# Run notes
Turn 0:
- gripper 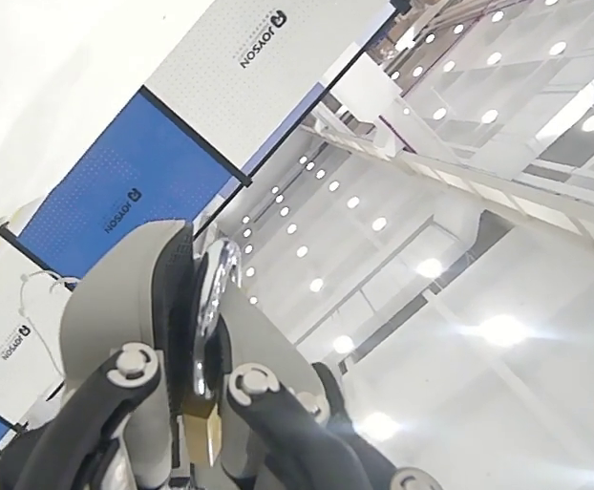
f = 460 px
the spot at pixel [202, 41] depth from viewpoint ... 9.6 ft
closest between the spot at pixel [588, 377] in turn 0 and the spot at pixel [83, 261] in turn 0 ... The spot at pixel [83, 261] in turn 0
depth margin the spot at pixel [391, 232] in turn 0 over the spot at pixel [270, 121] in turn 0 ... 26.2 ft
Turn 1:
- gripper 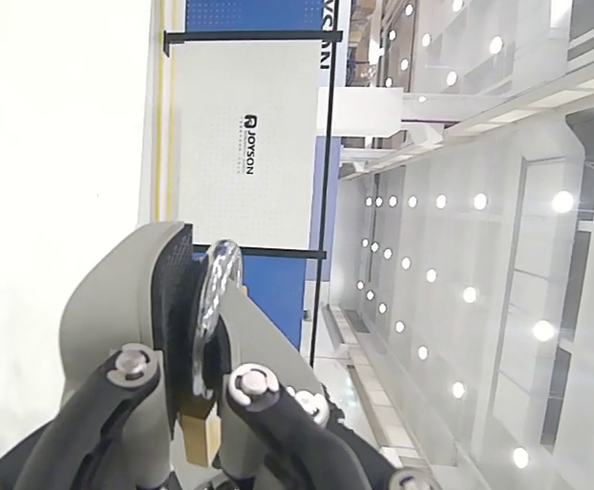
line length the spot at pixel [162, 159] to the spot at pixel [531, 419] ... 19.3 ft
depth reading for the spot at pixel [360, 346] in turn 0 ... 34.4 ft
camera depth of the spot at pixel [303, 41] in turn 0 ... 9.8 ft
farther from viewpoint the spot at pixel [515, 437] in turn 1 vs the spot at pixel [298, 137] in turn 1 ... The spot at pixel [515, 437] in turn 1
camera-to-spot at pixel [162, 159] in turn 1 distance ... 10.4 ft
